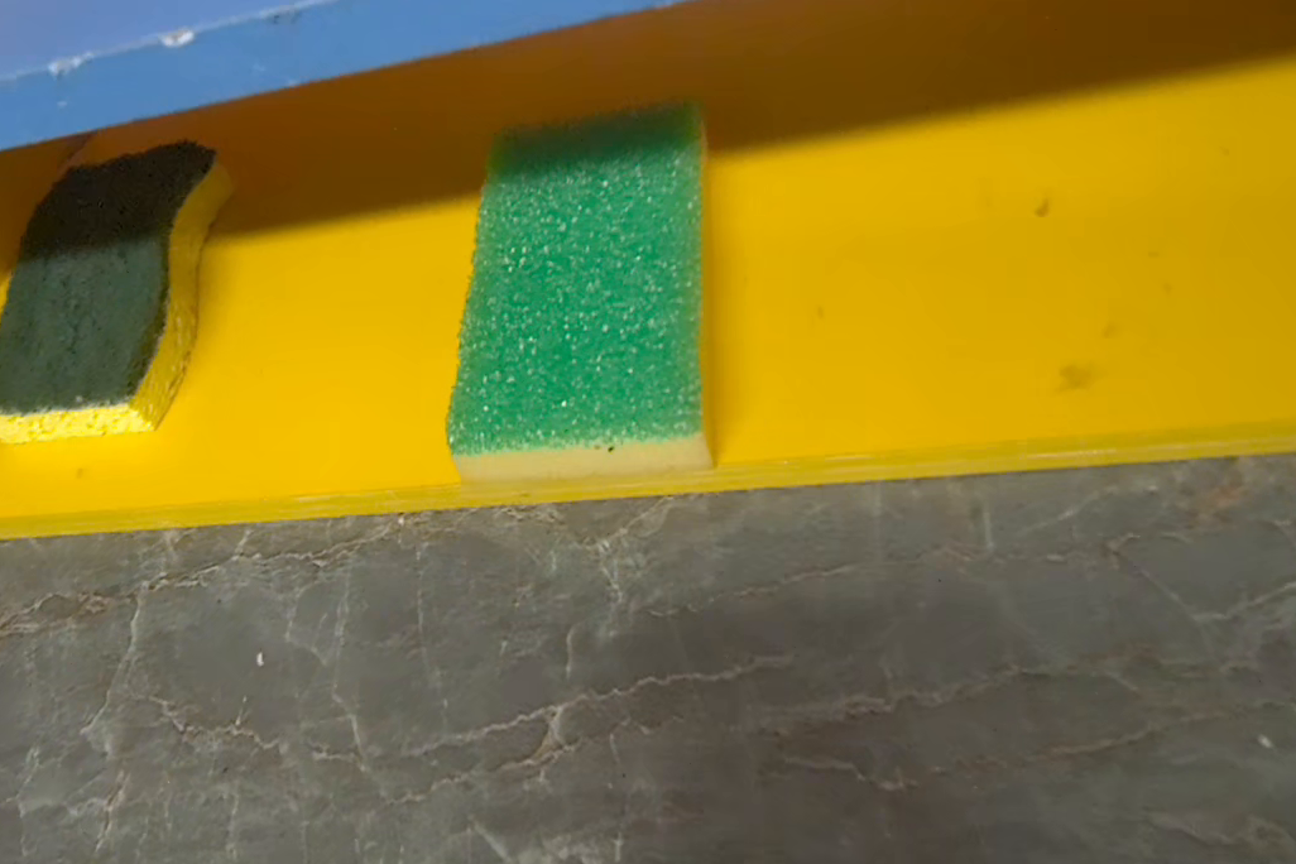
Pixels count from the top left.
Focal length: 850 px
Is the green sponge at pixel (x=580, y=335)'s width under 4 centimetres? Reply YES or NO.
NO
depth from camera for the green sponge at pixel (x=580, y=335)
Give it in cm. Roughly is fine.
approximately 23 centimetres
